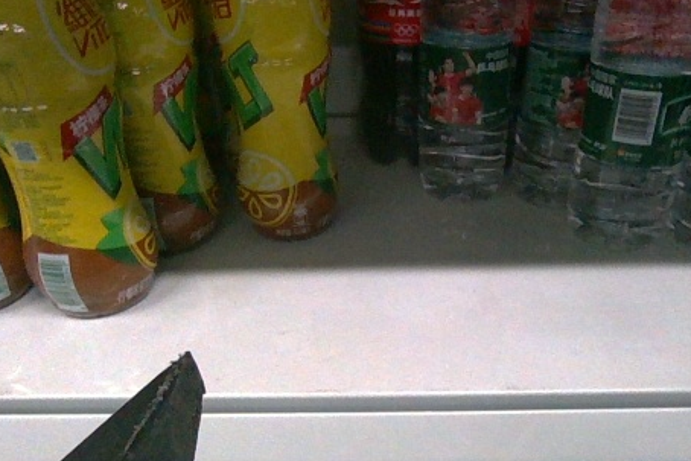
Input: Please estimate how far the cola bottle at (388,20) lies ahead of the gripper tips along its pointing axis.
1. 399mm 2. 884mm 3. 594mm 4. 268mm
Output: 1
